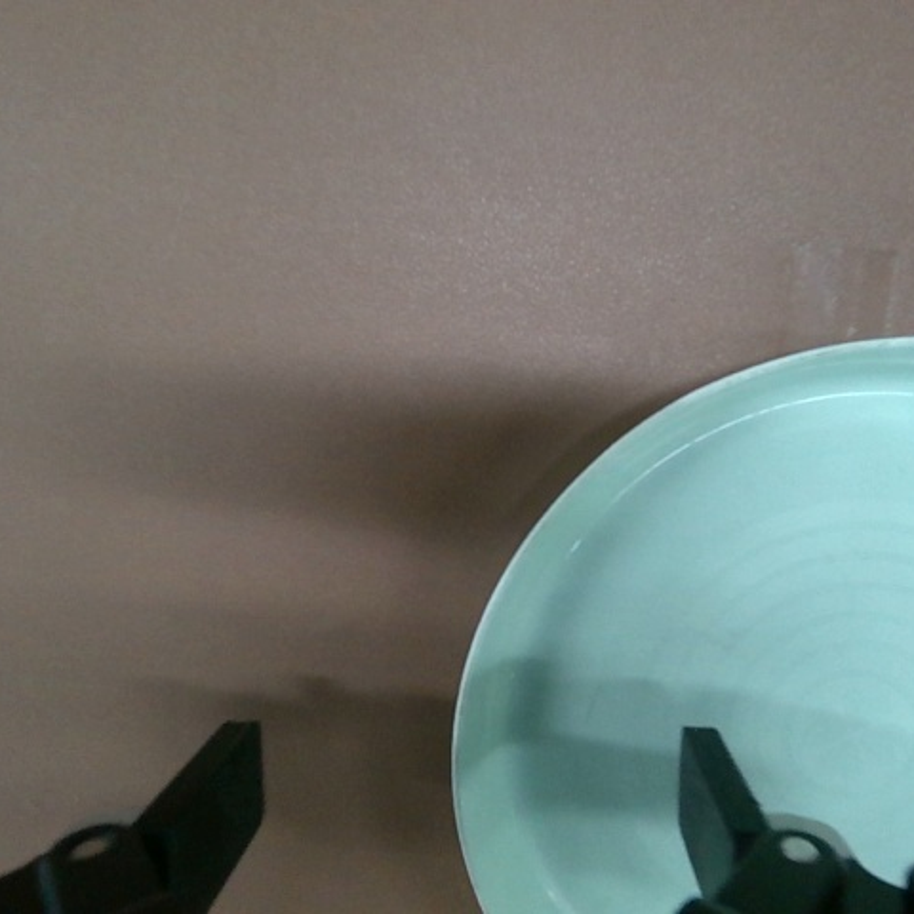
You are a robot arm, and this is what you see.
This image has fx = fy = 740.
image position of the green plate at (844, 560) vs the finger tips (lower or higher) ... Higher
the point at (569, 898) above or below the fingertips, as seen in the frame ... Below
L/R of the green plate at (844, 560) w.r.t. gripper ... Right
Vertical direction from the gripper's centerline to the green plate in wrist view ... Up
